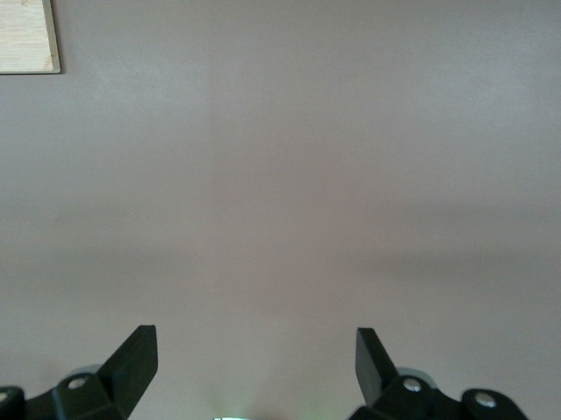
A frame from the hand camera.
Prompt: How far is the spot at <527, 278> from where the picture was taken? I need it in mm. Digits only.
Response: 545

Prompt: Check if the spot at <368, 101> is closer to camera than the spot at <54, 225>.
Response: yes

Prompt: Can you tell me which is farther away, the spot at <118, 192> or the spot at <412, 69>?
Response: spot at <118, 192>

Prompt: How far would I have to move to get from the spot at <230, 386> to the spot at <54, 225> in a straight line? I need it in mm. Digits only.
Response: 427

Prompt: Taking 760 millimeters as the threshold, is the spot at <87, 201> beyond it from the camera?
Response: no

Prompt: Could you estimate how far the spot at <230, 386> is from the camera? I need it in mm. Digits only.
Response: 633

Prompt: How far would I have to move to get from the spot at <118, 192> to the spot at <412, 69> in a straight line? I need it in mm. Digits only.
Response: 493

